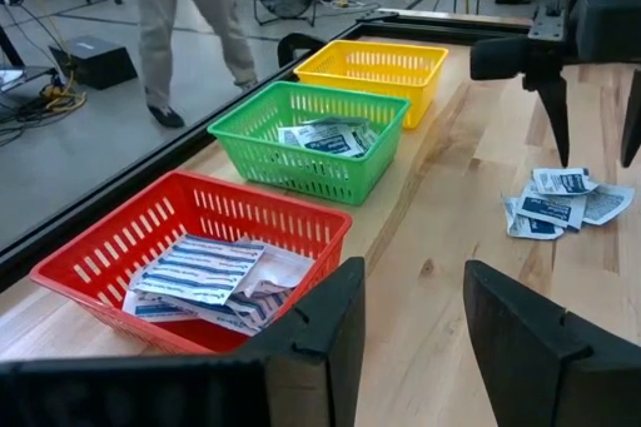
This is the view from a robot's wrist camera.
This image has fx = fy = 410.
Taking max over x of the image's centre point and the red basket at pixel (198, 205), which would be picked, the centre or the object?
the centre
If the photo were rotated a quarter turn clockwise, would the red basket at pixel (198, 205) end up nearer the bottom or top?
top
